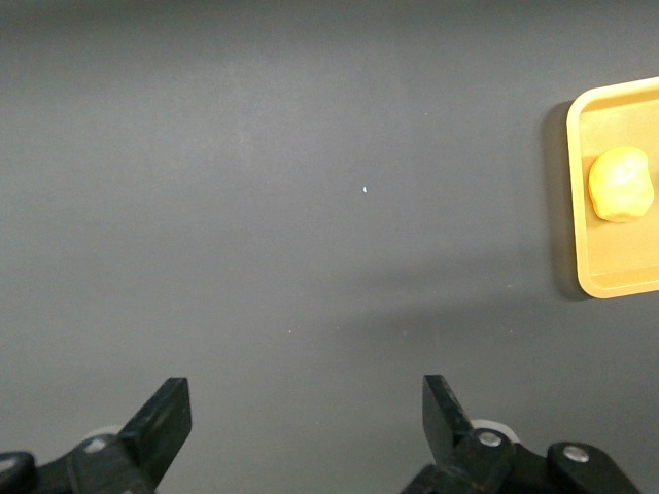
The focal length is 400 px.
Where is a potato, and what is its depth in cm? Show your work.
Location: (621, 183)
Edge pixels: (613, 148), (627, 220)
Size in the image = √((627 − 613)² + (220 − 148)²) = 73 px
Actual size ≈ 8.9 cm
Depth = focal length × actual size ÷ size in the image = 400 × 8.9 ÷ 73 = 48.8 cm
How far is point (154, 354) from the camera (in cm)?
55.8
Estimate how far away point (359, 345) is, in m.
0.553
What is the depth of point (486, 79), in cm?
49.7
